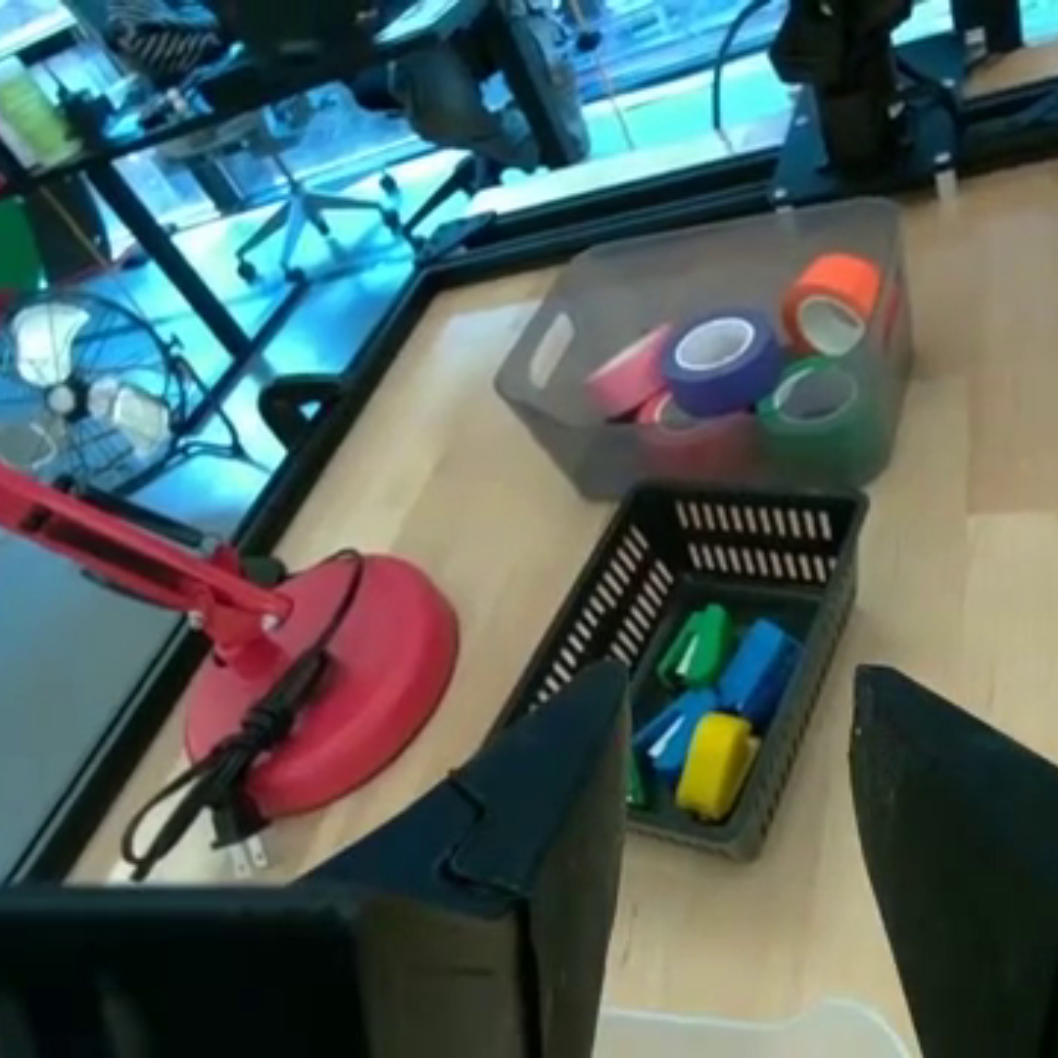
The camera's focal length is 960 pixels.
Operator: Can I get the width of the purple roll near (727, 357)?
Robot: ~6 cm
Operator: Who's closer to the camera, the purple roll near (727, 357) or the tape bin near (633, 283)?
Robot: the purple roll
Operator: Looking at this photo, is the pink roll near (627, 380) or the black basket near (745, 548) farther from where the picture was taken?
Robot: the pink roll
